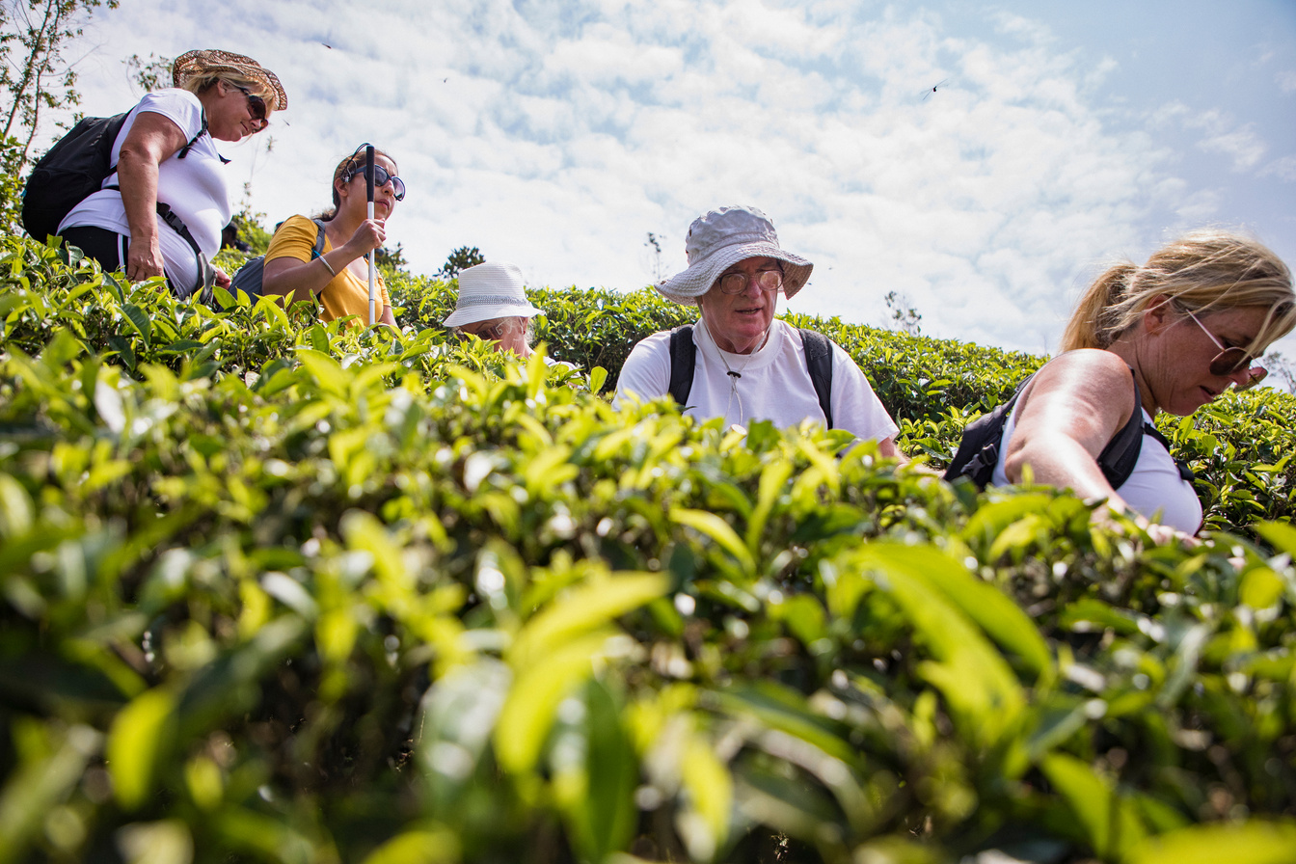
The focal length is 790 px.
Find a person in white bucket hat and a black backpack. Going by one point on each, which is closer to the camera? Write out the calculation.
Person in white bucket hat: at (749, 339), depth: about 179.2 cm
Black backpack: at (1108, 460), depth: about 130.6 cm
Compare the depths: 130.6 < 179.2
Answer: black backpack
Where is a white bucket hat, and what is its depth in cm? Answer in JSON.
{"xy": [729, 250], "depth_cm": 175.4}
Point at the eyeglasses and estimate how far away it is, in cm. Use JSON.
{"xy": [1231, 361], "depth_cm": 140.4}
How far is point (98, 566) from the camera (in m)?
0.57
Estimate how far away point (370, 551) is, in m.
0.60
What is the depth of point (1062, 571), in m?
0.76
